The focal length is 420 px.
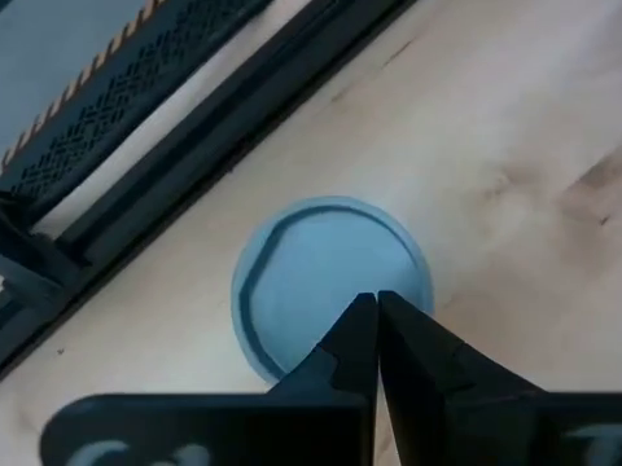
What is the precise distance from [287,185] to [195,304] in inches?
2.48

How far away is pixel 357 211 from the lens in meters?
0.13

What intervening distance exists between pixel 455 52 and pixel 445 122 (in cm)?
2.9

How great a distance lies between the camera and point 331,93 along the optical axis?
174mm

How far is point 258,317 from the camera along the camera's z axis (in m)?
0.14

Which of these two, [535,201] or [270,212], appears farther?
[270,212]

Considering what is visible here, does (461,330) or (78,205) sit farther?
(78,205)

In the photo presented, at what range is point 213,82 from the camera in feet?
0.56

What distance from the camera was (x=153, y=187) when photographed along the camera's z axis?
16.9cm

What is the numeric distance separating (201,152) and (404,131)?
0.264 ft

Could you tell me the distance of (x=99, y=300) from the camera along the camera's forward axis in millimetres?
190

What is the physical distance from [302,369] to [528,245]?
0.385ft

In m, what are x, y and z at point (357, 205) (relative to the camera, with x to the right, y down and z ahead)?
(0.015, -0.009, 0.134)

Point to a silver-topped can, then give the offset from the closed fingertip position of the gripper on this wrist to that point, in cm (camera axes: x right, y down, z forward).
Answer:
(331, 280), offset (-1.0, -0.5, 2.9)

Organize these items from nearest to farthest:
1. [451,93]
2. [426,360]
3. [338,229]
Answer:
1. [426,360]
2. [338,229]
3. [451,93]

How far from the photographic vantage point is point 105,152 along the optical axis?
176 mm

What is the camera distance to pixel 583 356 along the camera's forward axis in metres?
0.14

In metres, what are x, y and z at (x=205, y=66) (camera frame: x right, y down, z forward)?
(-0.042, -0.067, 0.172)
